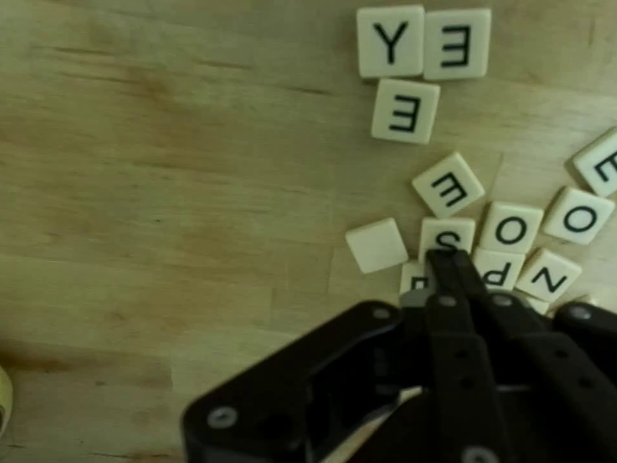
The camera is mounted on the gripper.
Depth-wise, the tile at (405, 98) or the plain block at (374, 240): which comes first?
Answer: the tile
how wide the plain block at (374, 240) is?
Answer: 1.8 cm
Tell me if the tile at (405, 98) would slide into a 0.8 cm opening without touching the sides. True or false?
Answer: false
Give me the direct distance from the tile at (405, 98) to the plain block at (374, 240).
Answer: 5.3 cm
